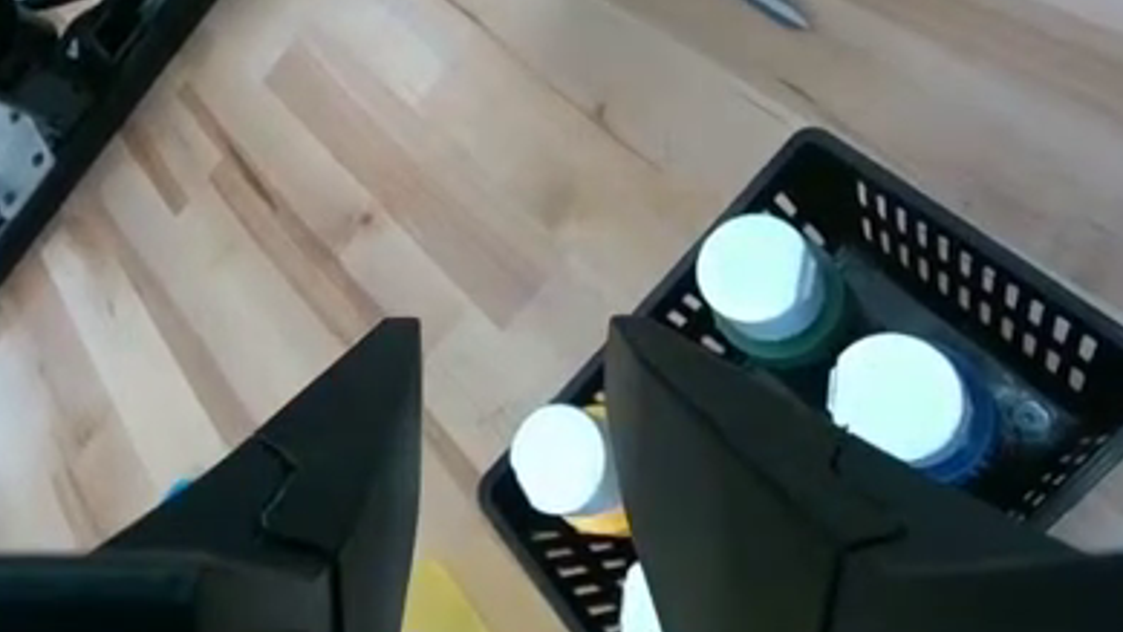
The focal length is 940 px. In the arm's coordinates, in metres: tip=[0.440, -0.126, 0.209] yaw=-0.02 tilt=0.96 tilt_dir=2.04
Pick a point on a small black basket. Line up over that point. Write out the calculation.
Small black basket: at (948, 290)
Going straight down, the gripper lands at: (888, 529)
Gap right in the image ≈ 0.033 m
Gap up in the image ≈ 0.063 m
Image right, in the arm's axes = (cos(yaw), sin(yaw)) = (cos(-0.02), sin(-0.02)) = (1.000, -0.020)
Image up, in the arm's axes = (-sin(yaw), cos(yaw)) = (0.020, 1.000)
Move = gap right · image right + gap up · image up = 0.033 · (1.000, -0.020) + 0.063 · (0.020, 1.000) = (0.034, 0.062) m
Target = tip + move = (0.440, -0.126) + (0.034, 0.062) = (0.474, -0.064) m
Length of the move = √(0.034² + 0.062²) = 0.071 m
Lined up before the move (within 0.02 m)? 0.071 ≥ 0.02, so no
